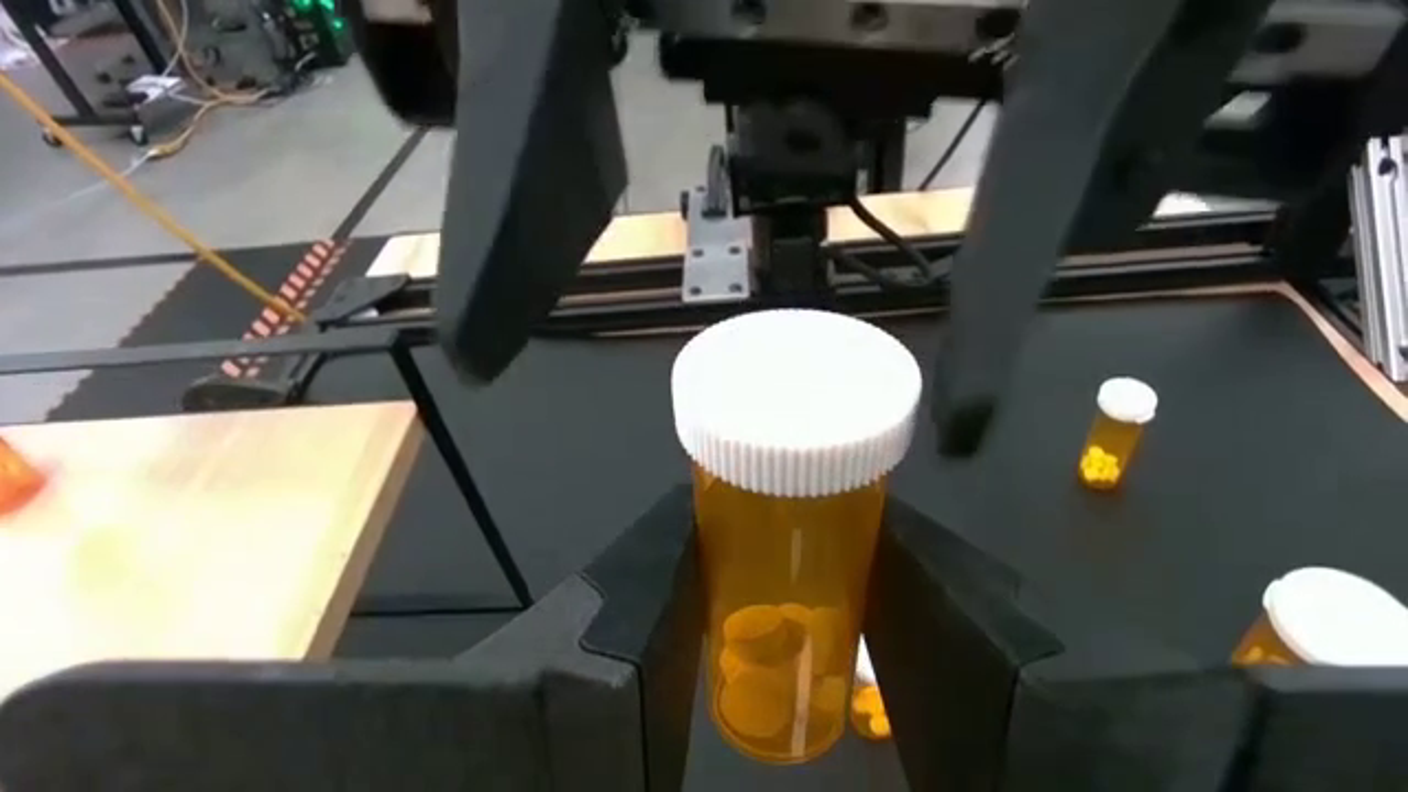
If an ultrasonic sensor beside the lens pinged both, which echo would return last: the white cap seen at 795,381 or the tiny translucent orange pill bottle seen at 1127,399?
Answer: The tiny translucent orange pill bottle
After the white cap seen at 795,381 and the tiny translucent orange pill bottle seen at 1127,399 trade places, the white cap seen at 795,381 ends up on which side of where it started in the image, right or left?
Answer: Right
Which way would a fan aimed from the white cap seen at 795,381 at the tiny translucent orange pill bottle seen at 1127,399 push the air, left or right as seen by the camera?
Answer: Right
